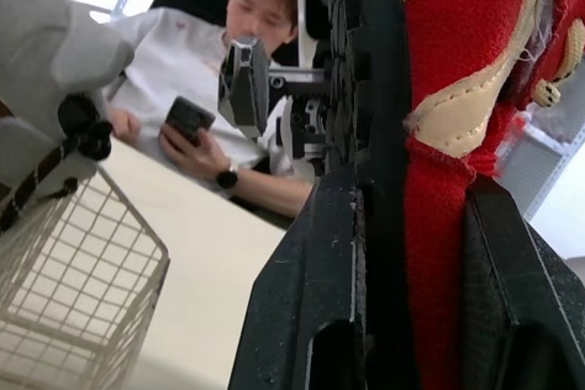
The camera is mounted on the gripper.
1. Moving the phone which way, right or left, would make it less off-centre in the picture?
A: right
B: left
A
2. Suppose you trimmed away the right half of the picture. Would most of the white shirt at (179, 48) remain?
A: no
B: yes
B
